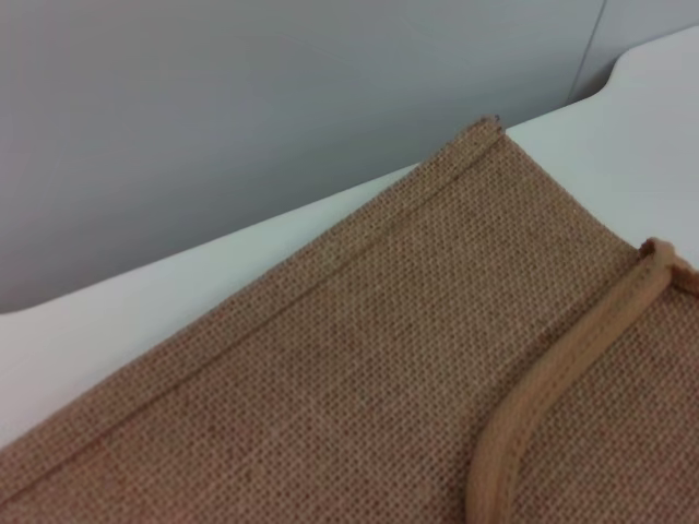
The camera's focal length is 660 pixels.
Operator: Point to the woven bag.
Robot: column 360, row 372
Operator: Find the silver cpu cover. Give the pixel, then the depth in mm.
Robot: I don't see the silver cpu cover anywhere in the frame.
